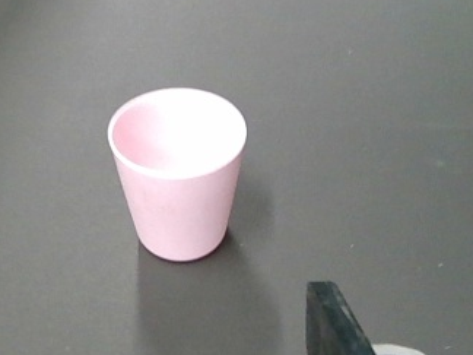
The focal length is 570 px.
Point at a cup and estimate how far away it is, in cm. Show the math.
Position in the image: (175, 139)
Edge pixels: (152, 253), (186, 87)
Size in pixels = sqrt((186 - 152)**2 + (253 - 87)**2) = 169 px
Physical size ~ 10.1 cm
Depth = focal length * physical size / size in pixels = 570 * 10.1 / 169 = 34.1 cm
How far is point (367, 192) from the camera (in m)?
0.38
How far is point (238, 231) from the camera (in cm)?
35.7
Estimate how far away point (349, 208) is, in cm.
36.9
